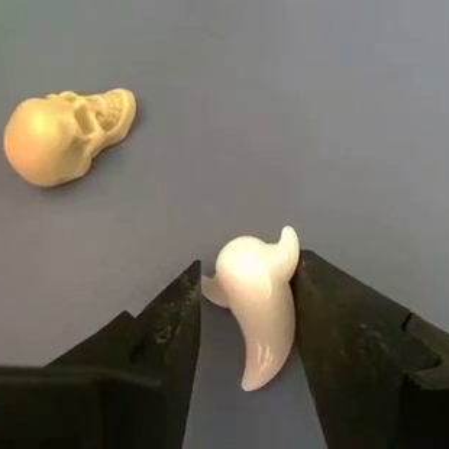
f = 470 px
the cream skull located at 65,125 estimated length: 3.2 cm
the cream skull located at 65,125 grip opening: 2.1 cm
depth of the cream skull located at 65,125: 11.3 cm
